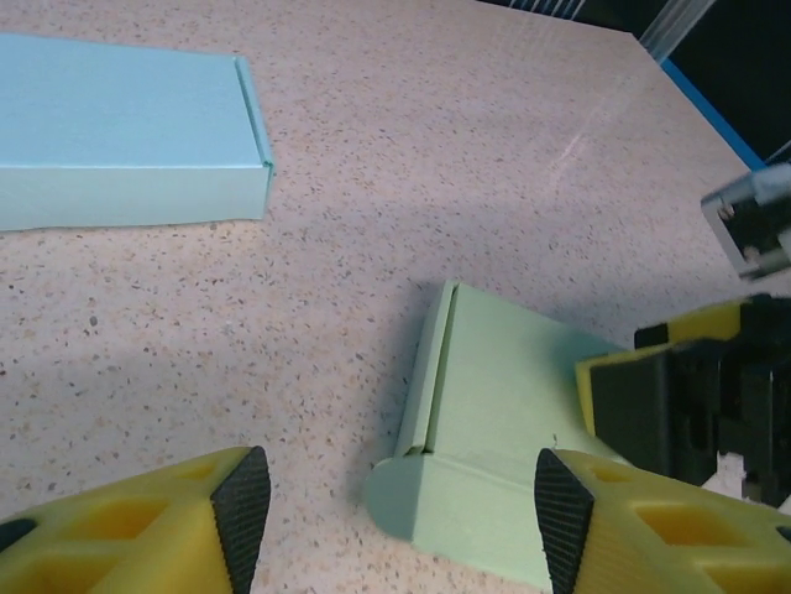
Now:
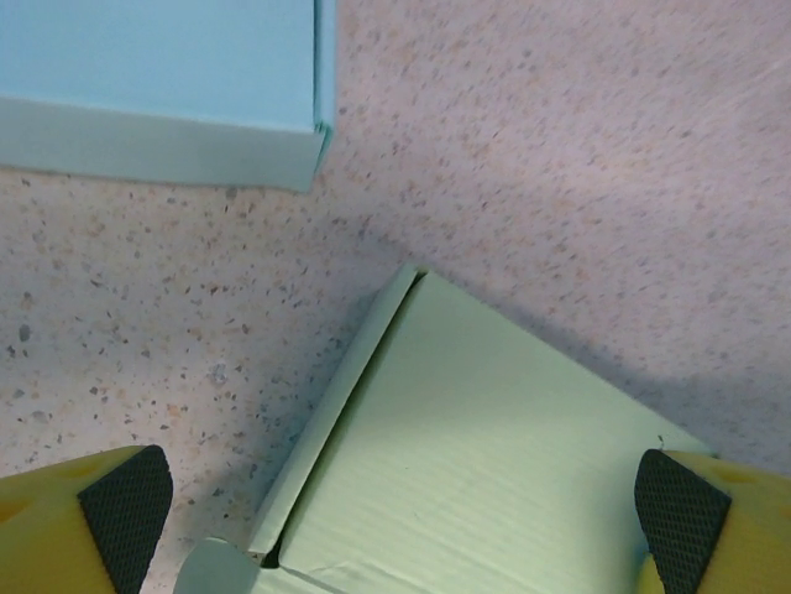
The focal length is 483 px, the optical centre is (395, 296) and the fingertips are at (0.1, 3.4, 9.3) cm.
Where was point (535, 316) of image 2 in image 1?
[433, 271]
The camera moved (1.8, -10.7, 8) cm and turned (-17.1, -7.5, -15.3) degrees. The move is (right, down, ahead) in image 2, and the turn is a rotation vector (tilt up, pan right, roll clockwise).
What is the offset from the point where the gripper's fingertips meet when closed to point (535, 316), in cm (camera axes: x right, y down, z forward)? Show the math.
Match in image 1: (433, 271)
Lens distortion: small
Without the rotation = (433, 271) rotated by (17.1, 7.5, 15.3) degrees = (528, 140)
Parallax in y = 140 - 316 = -176 px
Pixels from centre = 140 - 296 = -156 px
Depth = (focal length × move down - pixels from centre × move ahead) / parallax = (483 × (-10.7) - (-156) × 8) / (-176) = (-5168.1 - (-1248)) / (-176) = -3920.1 / (-176) = 22.3 cm
Right of the camera = (x - centre x) × depth / focal length = (535 - 395) × 22.3 / 483 = 6.5 cm
Down from the camera = (y - centre y) × depth / focal length = (316 - 296) × 22.3 / 483 = 0.9 cm
From the fingertips = (right, down, depth) - fingertips = (6.5, 0.9, 22.3) - (0.1, 3.4, 9.3) = (6.4, -2.5, 13.0) cm
Between the fingers? no
